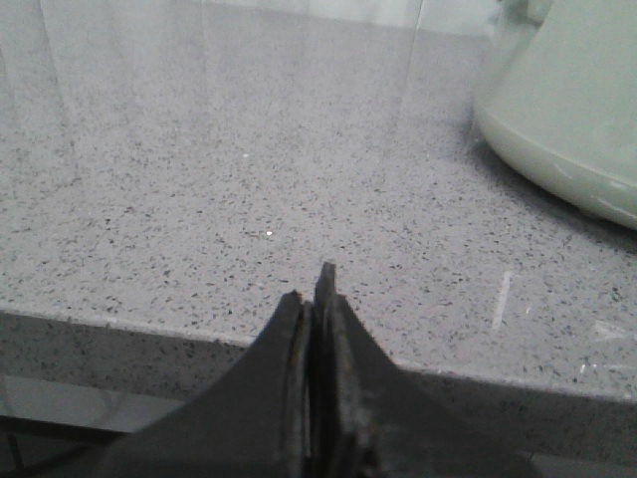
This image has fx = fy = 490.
Need depth of the point at 249,267 from the camera. Measure in mm. Answer: 215 millimetres
Measure the point at 512,260 to the point at 173,148, straight line. Measure in mm. Answer: 207 millimetres
Measured from the camera, is the point at 13,318 farther than the point at 532,268? Write 1 for yes and 0 for no. Answer: 0
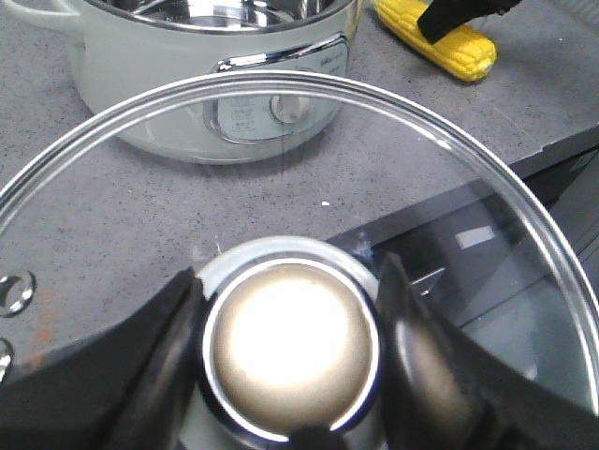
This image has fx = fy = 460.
Need depth of the point at 522,68 from the camera. Measure in mm. Answer: 556 millimetres
Measure the point at 509,172 to the point at 551,273, straight line. Measure in mm. Answer: 42 millimetres
Measured from the camera, is the point at 313,433 farther than the point at 509,172? Write 1 for yes and 0 for no. Answer: 0
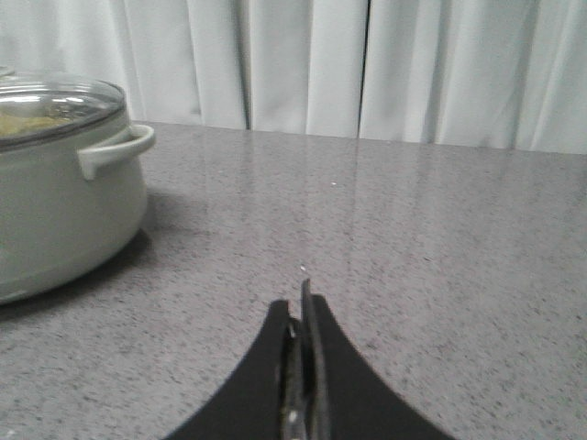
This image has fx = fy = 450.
Need depth of the point at 456,321 from the camera. Measure in mm. Answer: 351 millimetres
Measure the point at 375,254 to the point at 455,149, straight line. Measure in mm. Answer: 349 millimetres
Measured from the camera, is the point at 458,358 farther than the point at 375,254? Write 1 for yes and 0 for no. Answer: 0
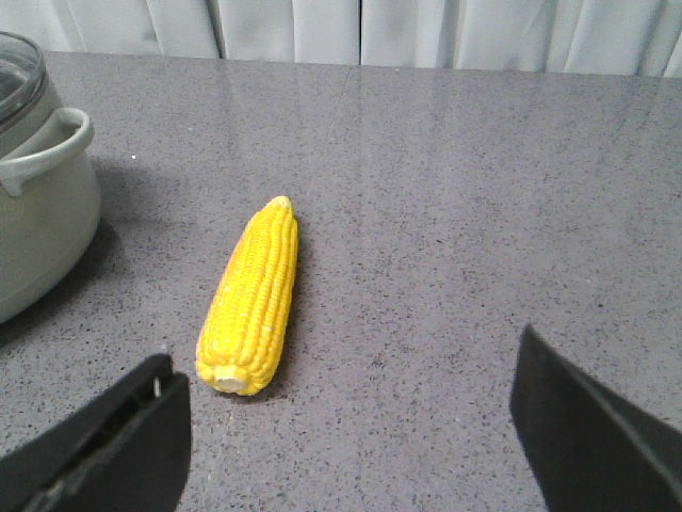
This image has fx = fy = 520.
Need depth of the point at 589,24 from the camera. Measure in mm. Answer: 643 millimetres
Measure the point at 213,328 to the point at 589,24, straight line. Measure in mm. Answer: 595 millimetres
Measured from the camera, is the point at 330,472 farther than the point at 499,369? Write 1 for yes and 0 for no. Answer: 0
